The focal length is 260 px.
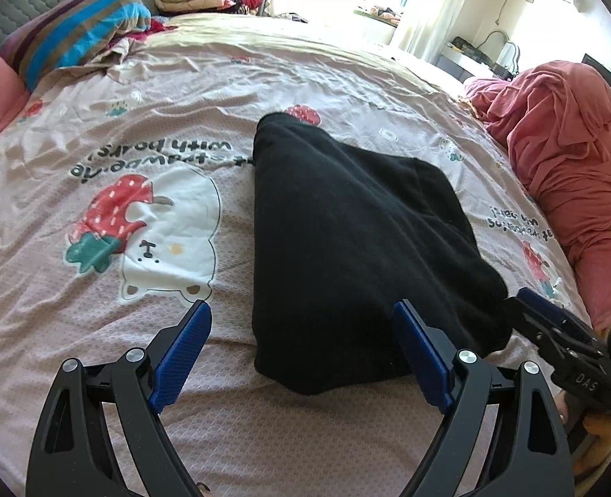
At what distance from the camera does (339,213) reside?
159 millimetres

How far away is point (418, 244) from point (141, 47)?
0.780 meters

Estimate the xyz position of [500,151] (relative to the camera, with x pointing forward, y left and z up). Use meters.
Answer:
(0.565, -0.597, 0.285)

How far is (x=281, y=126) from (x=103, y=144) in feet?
0.714

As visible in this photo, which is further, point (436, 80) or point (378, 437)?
point (436, 80)

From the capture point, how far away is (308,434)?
0.125 metres

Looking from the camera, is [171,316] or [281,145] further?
[281,145]

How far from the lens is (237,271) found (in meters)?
0.183

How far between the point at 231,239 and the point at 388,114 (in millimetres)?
397

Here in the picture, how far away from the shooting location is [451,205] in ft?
0.709

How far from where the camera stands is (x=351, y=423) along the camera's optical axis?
134 mm

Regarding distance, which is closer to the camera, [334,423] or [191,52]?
[334,423]

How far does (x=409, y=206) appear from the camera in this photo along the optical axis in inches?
8.22

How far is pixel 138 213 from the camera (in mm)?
185

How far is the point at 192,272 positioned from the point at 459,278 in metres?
0.194

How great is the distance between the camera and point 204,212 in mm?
206

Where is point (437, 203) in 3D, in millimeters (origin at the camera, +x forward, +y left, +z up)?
(216, -124, 41)

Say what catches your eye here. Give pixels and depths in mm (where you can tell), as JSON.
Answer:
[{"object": "striped pillow", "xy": [77, 27]}, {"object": "pink printed bedsheet", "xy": [93, 297], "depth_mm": 135}, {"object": "black garment", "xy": [341, 238], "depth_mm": 145}]
